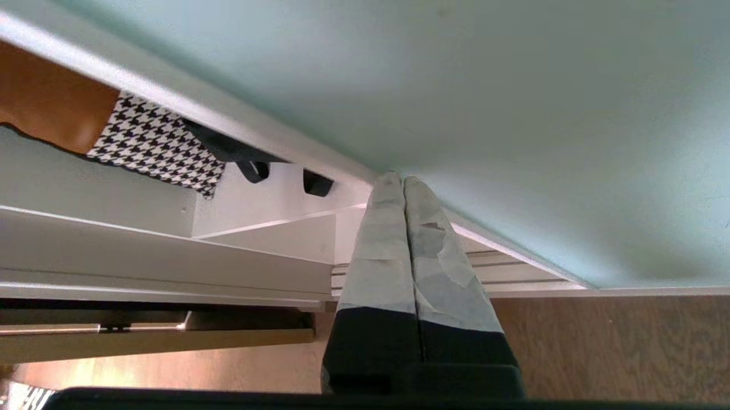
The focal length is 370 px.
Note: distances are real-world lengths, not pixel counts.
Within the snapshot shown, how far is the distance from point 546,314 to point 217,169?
75.6cm

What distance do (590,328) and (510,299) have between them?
0.166 meters

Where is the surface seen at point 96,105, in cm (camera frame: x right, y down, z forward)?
(-39.9, -15.0, 54.3)

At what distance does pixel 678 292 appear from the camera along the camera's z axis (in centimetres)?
68.2

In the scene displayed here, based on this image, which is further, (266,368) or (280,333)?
(266,368)

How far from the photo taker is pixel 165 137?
616 millimetres

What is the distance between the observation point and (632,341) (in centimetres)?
71.0

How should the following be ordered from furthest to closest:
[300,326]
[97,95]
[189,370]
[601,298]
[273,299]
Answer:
[189,370], [300,326], [273,299], [601,298], [97,95]

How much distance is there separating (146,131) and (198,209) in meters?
0.198

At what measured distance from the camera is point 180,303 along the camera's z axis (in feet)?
2.822

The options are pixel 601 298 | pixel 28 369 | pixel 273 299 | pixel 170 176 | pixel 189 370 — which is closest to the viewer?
pixel 170 176

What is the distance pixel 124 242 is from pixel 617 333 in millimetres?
961

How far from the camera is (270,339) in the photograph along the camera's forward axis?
3.312 feet

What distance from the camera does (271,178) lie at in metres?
0.629

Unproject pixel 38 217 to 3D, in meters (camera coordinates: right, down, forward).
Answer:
(-0.509, 0.018, 0.569)

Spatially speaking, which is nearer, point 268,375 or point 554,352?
point 554,352

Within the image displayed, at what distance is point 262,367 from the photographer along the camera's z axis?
4.115 ft

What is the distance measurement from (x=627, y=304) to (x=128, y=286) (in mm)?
960

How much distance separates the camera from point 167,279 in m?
0.717

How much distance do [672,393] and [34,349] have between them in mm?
1129

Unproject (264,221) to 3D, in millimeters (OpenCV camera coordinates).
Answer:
(-168, 27, 615)

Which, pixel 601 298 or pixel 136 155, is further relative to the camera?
pixel 601 298

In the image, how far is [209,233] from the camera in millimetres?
706
